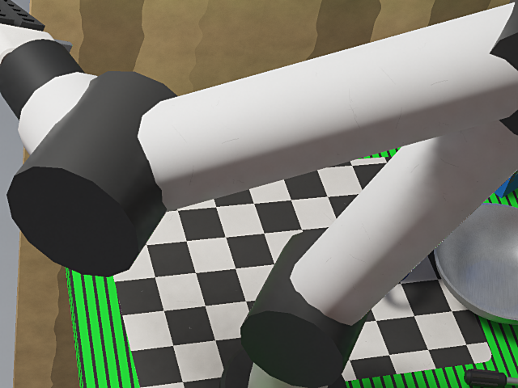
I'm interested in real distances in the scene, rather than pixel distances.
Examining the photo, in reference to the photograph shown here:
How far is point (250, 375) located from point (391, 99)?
1.567 ft

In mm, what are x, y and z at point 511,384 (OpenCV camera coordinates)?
(258, 195, 1321)

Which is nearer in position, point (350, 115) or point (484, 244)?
point (350, 115)

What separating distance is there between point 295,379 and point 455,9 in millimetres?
725

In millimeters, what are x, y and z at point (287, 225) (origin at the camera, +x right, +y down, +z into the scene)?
(32, 35, 1427)

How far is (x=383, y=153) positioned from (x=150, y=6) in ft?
1.119

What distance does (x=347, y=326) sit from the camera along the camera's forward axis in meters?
1.100

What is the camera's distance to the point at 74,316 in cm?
130.6

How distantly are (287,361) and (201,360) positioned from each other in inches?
7.34

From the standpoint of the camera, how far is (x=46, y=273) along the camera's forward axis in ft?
6.374

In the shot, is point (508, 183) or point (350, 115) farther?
point (508, 183)

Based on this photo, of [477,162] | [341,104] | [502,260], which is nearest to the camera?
[341,104]

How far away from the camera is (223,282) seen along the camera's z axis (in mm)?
1359

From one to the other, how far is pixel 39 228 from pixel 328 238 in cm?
28.9

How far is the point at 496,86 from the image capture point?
829 mm

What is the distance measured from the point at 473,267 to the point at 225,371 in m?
0.338

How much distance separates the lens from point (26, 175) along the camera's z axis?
2.689 feet

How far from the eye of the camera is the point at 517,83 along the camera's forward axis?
829 millimetres

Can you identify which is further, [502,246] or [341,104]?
[502,246]

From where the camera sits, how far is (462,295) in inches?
52.73

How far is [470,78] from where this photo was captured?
0.827 metres

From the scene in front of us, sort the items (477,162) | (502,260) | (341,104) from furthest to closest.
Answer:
1. (502,260)
2. (477,162)
3. (341,104)

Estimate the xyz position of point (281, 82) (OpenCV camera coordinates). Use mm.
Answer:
(14, -72, 839)
